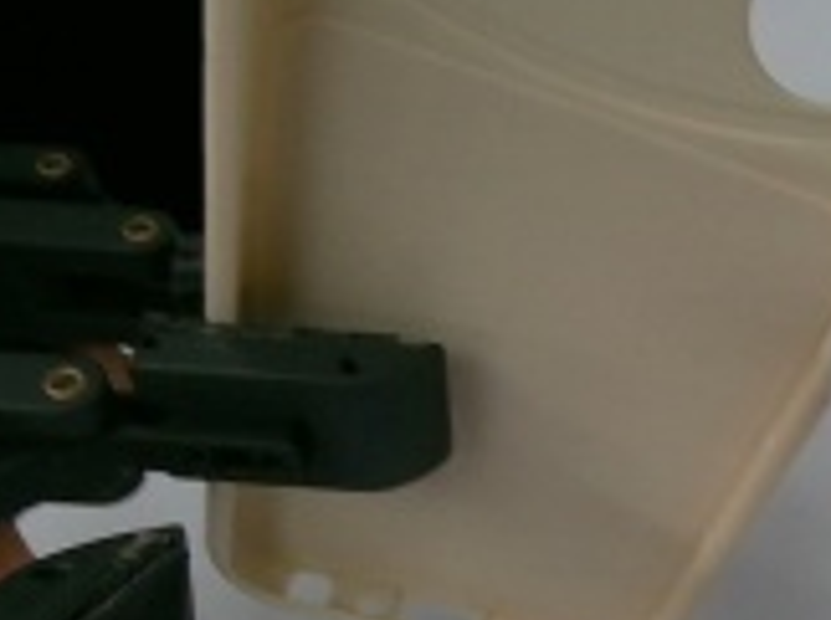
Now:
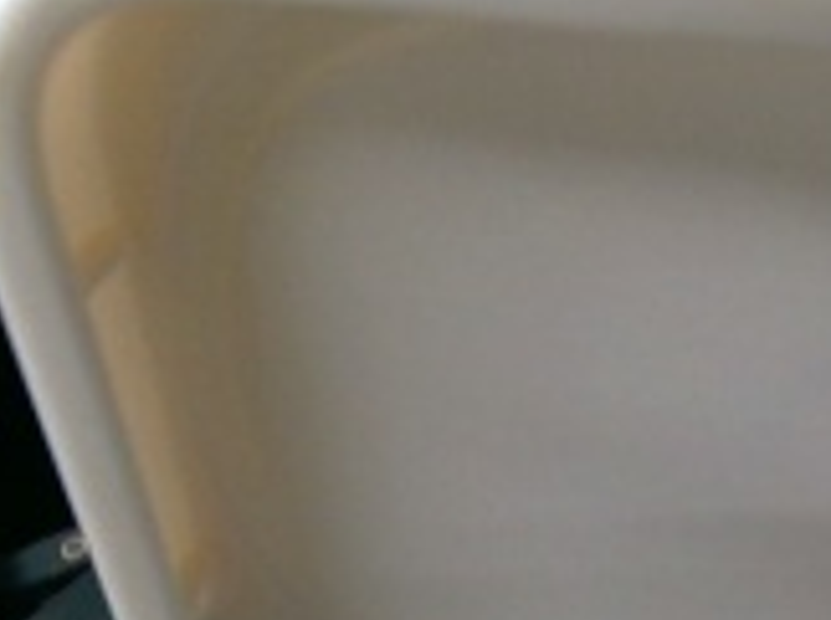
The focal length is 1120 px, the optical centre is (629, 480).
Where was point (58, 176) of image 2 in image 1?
out of view
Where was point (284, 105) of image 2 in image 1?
out of view
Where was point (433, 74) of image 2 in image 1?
out of view
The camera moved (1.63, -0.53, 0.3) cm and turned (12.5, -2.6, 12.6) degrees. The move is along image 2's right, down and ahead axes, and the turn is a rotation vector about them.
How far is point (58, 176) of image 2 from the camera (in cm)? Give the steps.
Match in image 1: out of view, so can't triangulate
Depth by eye ~ 5.3 cm
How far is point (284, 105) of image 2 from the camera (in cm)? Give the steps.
Match in image 1: out of view, so can't triangulate
Depth by eye ~ 5.7 cm
